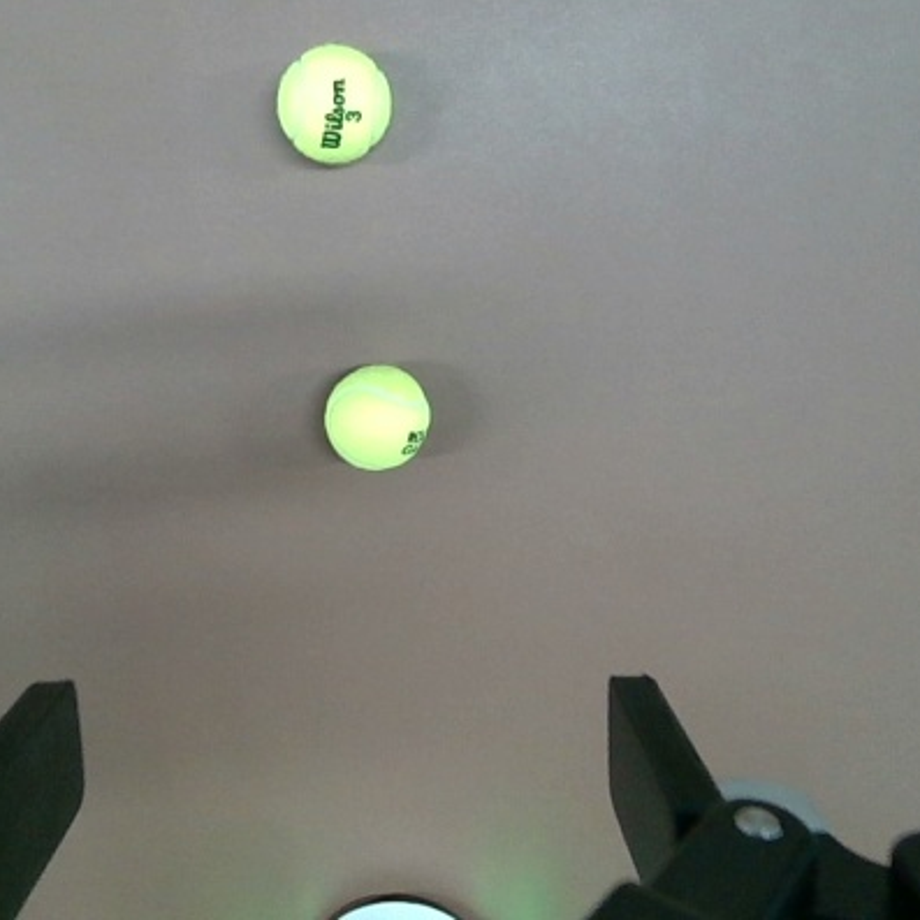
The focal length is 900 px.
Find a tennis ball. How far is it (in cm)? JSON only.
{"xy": [334, 103], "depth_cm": 51.8}
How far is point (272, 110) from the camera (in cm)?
57.5
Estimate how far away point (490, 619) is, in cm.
65.0
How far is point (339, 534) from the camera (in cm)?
63.7
